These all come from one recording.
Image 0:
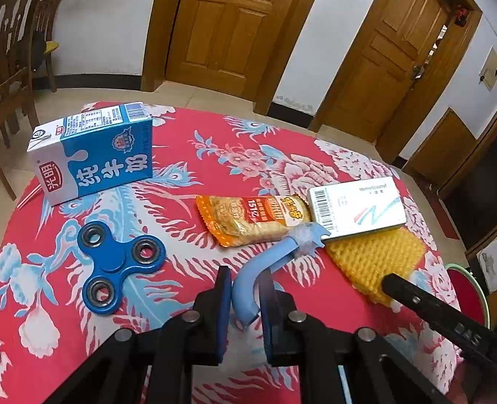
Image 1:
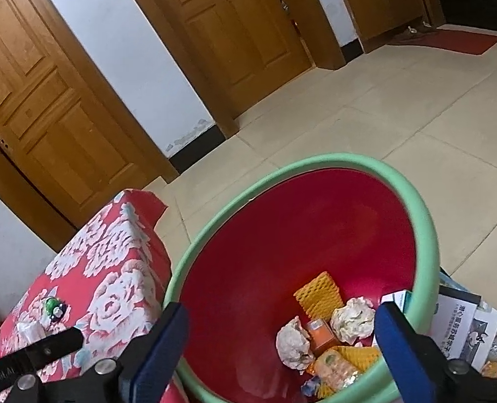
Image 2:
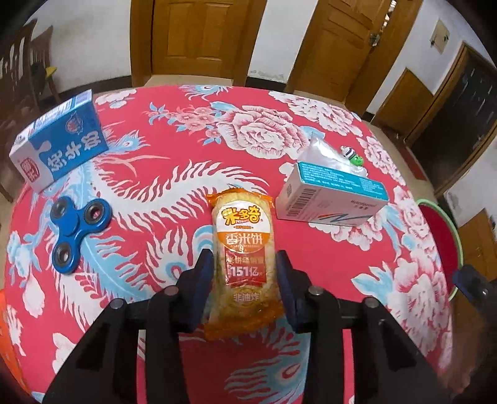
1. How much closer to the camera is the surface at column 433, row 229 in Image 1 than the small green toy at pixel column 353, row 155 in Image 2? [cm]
3.1 cm
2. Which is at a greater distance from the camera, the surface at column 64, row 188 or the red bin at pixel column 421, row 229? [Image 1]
the surface at column 64, row 188
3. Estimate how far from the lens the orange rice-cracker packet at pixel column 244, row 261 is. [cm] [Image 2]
11.1 cm
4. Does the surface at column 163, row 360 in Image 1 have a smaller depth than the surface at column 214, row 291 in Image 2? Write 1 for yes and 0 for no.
1
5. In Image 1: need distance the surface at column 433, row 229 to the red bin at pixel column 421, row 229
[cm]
1.0 cm
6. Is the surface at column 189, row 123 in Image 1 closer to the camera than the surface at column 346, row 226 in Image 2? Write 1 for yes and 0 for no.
0
